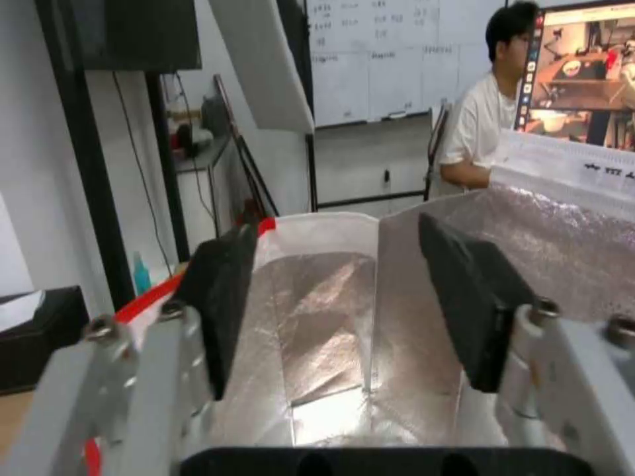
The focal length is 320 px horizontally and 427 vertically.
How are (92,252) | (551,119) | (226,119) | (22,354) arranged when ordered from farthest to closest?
(226,119) > (551,119) > (92,252) > (22,354)

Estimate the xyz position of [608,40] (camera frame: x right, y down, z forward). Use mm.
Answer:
(885, -446, 980)

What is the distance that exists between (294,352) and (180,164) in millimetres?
1627

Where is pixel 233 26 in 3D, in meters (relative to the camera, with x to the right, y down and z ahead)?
(-0.409, -0.760, 1.558)

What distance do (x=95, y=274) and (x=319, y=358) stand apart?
2.612 ft

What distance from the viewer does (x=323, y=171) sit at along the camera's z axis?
2921 millimetres

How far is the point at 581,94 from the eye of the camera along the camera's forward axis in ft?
3.34

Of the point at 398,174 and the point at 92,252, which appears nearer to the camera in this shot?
the point at 92,252

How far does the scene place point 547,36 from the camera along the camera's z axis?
1071 mm

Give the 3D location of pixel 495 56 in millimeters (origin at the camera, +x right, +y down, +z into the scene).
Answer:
(938, -713, 1700)

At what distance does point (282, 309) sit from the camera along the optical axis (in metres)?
0.32

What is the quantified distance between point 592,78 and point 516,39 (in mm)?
704

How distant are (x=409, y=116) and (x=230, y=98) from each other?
4.946 feet

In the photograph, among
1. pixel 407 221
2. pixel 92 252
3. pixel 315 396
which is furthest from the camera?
pixel 92 252

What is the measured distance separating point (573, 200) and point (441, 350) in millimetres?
156

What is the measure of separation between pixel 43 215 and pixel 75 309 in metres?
0.20

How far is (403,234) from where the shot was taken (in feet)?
1.00

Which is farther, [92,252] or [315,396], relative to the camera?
[92,252]

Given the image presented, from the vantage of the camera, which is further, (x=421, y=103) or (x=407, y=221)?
(x=421, y=103)

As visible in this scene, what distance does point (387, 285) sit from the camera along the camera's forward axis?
0.33 metres

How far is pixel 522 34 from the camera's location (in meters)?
1.57

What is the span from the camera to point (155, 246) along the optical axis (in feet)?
4.08

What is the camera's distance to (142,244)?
1141 mm
